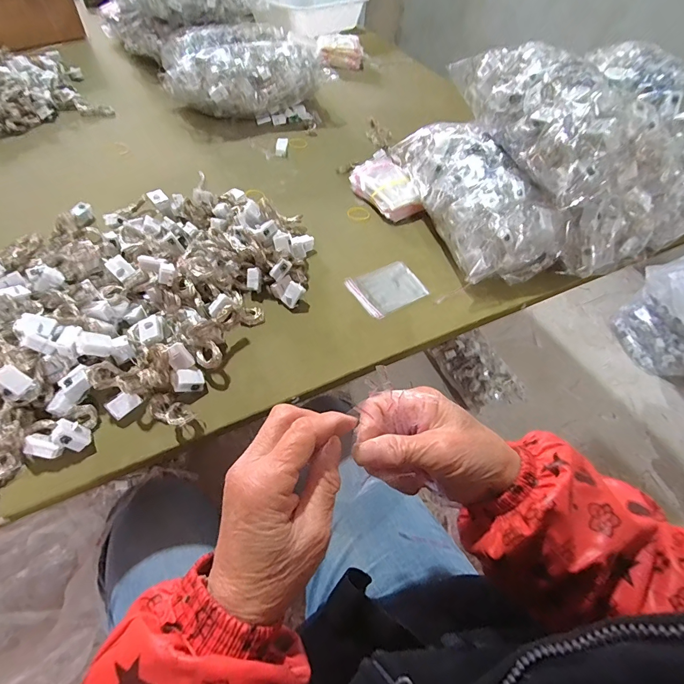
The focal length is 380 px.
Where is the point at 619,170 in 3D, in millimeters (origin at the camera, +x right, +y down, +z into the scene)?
(304, -187, 414)

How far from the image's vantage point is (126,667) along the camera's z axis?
17.0cm

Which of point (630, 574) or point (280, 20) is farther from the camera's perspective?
point (280, 20)

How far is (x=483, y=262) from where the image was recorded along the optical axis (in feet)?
1.532

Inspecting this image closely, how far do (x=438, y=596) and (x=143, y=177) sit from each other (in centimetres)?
67.5

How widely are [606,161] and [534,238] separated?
3.99 inches

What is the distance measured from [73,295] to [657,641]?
49.8 cm

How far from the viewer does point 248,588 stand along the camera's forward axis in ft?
0.604

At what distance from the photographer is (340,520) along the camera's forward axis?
412 mm

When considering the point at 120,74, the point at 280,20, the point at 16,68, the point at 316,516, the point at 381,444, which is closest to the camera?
the point at 316,516

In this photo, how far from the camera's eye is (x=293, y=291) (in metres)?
0.443

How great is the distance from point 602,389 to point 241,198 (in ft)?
3.631

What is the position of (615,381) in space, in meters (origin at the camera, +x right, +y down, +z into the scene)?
(0.806, 0.118, 1.115)

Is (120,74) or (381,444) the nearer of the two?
(381,444)

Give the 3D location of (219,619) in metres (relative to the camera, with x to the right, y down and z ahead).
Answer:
(-0.059, 0.133, 0.182)

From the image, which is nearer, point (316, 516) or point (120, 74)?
point (316, 516)

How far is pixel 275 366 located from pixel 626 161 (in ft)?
1.446

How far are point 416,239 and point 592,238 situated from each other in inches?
8.77

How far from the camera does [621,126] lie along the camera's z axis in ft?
1.282

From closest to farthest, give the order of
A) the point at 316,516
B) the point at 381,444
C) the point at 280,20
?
the point at 316,516 < the point at 381,444 < the point at 280,20

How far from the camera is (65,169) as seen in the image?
59.9cm

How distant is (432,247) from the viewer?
1.802ft

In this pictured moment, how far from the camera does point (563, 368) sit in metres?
1.130
